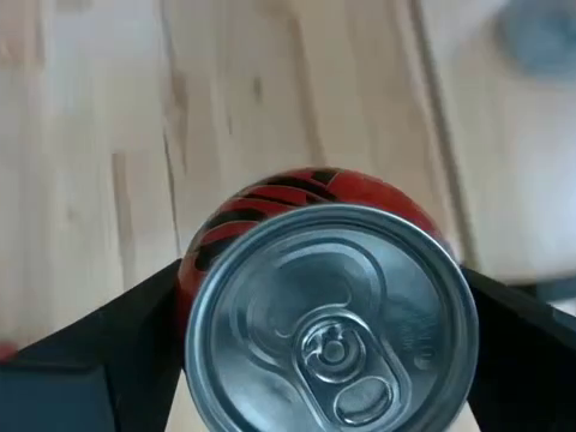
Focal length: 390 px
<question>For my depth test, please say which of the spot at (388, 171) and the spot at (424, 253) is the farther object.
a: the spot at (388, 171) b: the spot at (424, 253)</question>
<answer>a</answer>
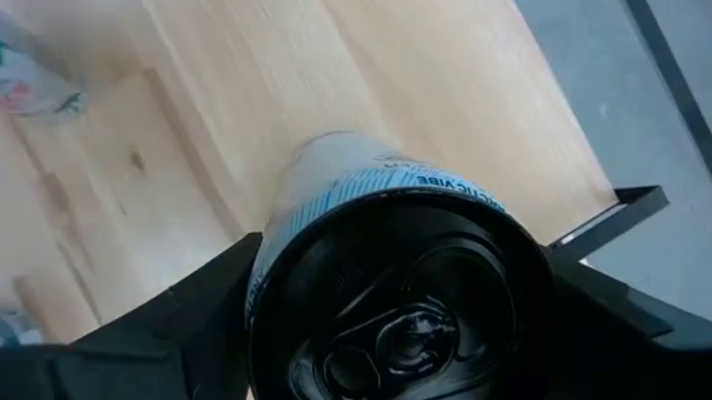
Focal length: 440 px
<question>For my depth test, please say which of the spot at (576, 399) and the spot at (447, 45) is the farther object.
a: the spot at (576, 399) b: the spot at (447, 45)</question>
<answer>b</answer>
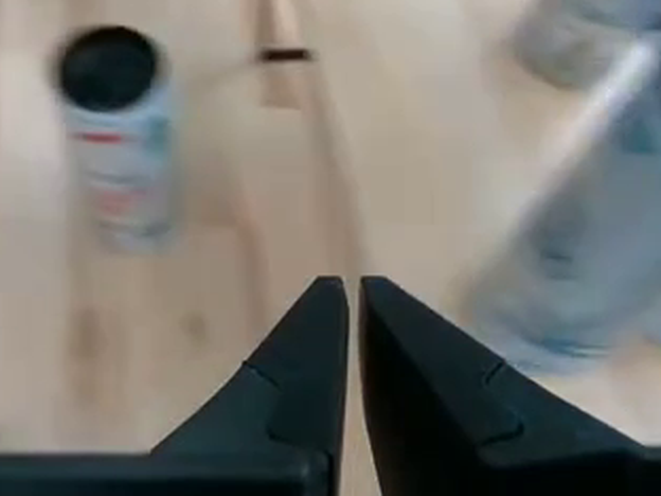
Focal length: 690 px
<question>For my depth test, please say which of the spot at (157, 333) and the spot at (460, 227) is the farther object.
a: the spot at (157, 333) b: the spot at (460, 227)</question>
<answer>a</answer>
